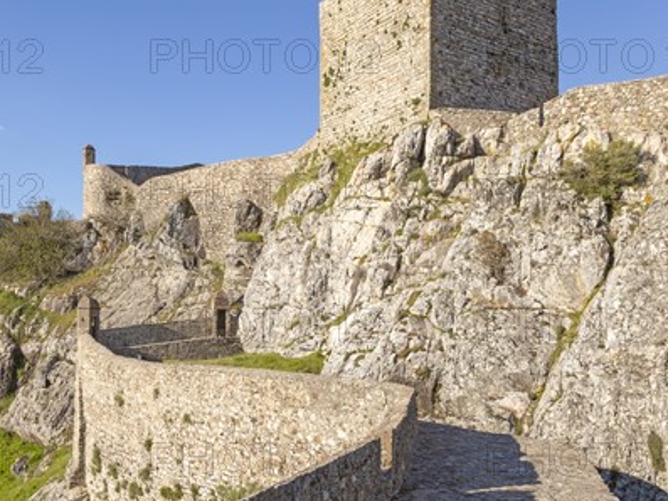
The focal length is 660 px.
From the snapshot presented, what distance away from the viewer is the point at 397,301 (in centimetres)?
2368

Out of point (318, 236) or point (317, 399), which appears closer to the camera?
point (317, 399)

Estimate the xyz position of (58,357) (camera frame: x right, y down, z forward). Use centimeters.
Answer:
(-1476, 571, 3492)

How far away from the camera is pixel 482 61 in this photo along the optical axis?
2949 centimetres

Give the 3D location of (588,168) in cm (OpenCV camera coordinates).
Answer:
(843, -272, 2207)

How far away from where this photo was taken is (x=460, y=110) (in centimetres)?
2719

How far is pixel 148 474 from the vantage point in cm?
1779

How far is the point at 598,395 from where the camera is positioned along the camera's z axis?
58.4 ft

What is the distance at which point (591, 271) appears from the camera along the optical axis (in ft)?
67.1

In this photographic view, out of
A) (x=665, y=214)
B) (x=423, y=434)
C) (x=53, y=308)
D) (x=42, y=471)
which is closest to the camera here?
(x=423, y=434)

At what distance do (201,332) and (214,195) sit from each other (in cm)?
1085

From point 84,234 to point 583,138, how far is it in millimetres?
36078

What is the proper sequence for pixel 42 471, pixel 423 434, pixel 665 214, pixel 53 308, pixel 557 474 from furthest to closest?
pixel 53 308, pixel 42 471, pixel 665 214, pixel 423 434, pixel 557 474

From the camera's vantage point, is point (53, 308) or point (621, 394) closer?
point (621, 394)

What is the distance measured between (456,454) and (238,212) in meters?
27.0

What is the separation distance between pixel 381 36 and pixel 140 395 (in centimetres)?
1994

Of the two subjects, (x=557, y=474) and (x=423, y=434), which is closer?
(x=557, y=474)

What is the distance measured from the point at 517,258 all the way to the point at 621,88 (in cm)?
694

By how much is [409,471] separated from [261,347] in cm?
1811

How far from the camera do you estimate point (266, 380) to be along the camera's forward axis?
564 inches

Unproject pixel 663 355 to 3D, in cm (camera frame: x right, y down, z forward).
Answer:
(862, 274, 1754)

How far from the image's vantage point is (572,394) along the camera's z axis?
716 inches

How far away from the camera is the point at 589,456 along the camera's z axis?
56.8 ft
